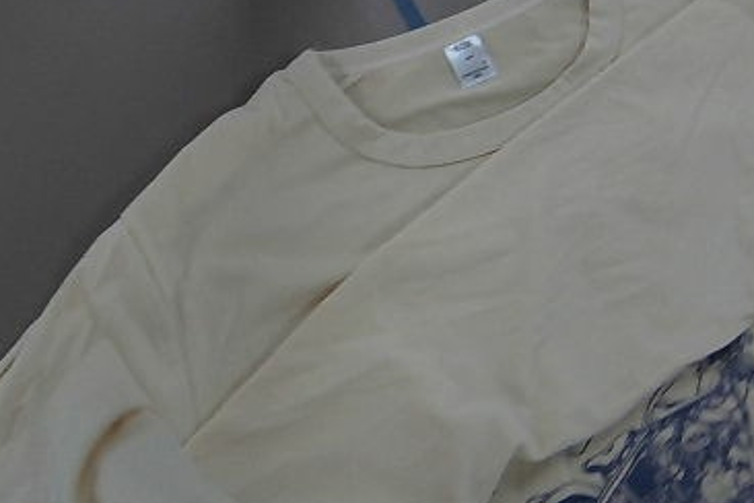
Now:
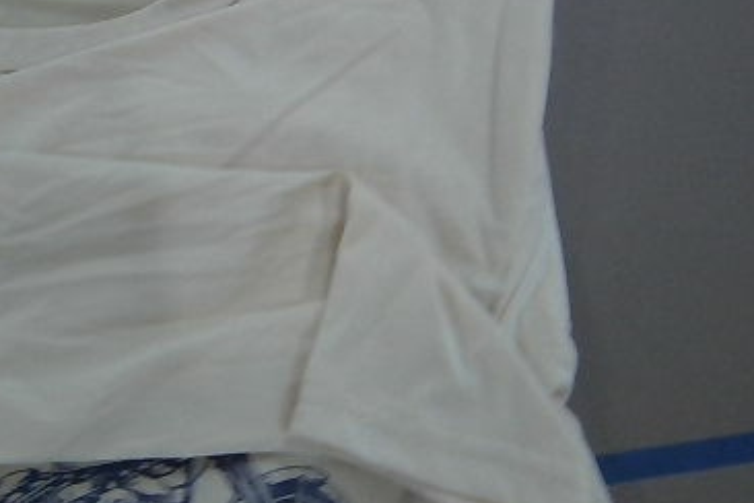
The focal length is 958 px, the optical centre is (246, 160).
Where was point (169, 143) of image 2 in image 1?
[623, 168]
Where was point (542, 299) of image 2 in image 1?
out of view
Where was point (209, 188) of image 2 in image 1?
[666, 191]
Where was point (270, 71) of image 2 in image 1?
[668, 96]
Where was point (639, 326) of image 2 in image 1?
out of view
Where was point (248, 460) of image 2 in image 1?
out of view
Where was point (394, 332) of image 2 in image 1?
out of view
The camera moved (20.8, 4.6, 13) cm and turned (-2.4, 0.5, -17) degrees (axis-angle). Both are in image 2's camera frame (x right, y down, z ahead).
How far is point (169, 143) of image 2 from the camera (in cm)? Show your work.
Match in image 1: (623, 168)
Lens distortion: small
Without the rotation = (623, 168) rotated by (2.4, -0.5, 17) degrees = (600, 237)
Shift in x = 600 - 169 = 431 px
Pixels from centre = 600 - 246 = 354 px
Depth = (focal length · move right - pixels from centre · move ahead) / shift = (958 · 20.8 - 354 · 13) / 431 = (19926.4 - 4602) / 431 = 15324.4 / 431 = 35.6 cm
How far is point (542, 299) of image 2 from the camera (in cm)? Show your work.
Match in image 1: out of view, so can't triangulate
Estimated depth ≈ 34.4 cm
